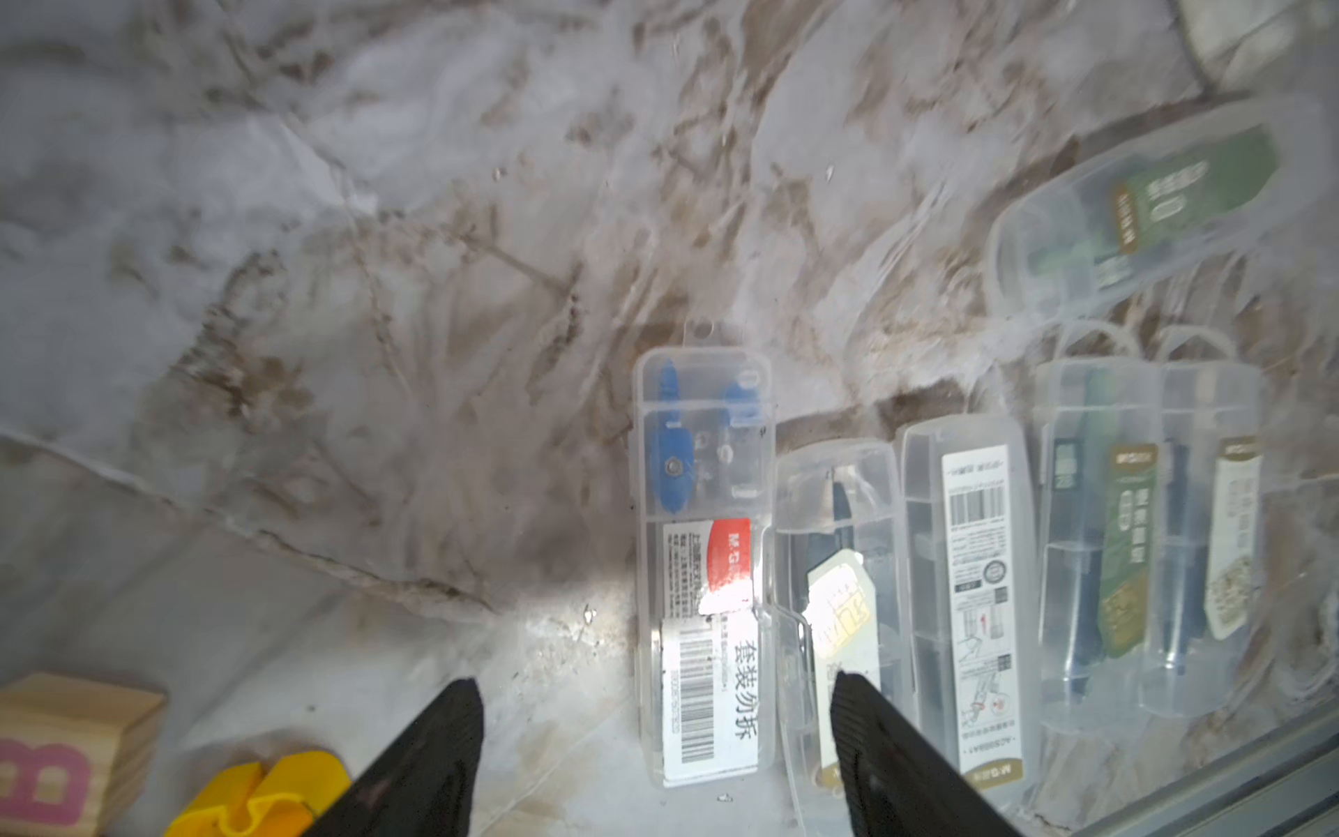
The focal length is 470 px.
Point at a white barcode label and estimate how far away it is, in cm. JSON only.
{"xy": [708, 646], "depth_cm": 14.2}
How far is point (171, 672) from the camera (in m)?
0.129
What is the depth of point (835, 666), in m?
0.154
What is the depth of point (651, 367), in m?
0.146
